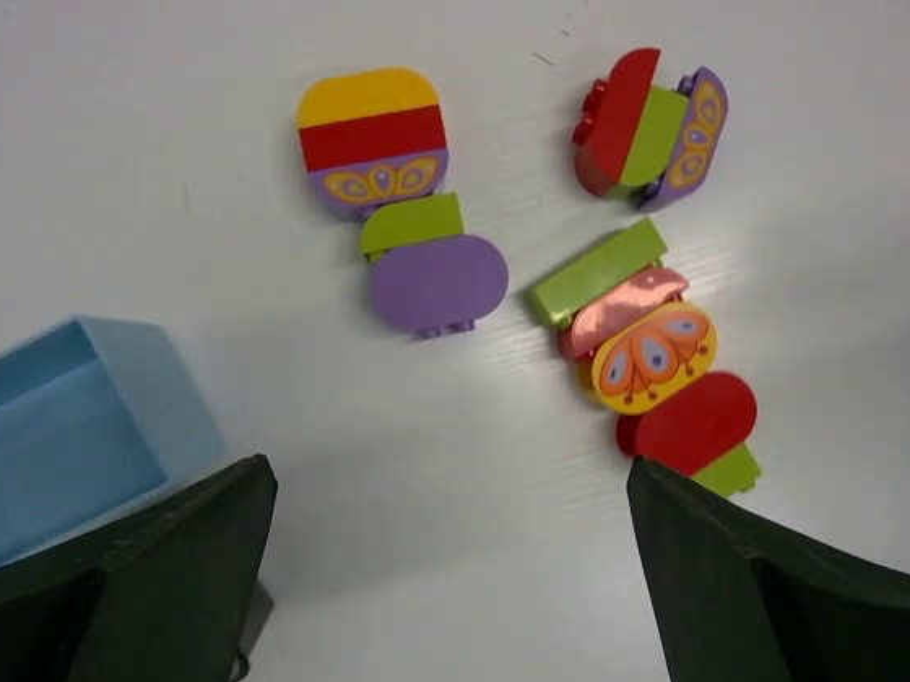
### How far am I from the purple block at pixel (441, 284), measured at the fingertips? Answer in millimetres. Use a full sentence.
The separation between the fingertips and the purple block at pixel (441, 284) measures 152 millimetres.

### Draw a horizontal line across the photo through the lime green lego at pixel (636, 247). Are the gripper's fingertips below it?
Yes.

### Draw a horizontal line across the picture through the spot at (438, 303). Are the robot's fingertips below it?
Yes.

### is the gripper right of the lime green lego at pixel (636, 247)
no

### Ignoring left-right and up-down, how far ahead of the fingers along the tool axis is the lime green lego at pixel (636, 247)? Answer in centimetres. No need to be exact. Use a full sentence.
In the gripper's forward direction, the gap from the tips to the lime green lego at pixel (636, 247) measures 16 centimetres.

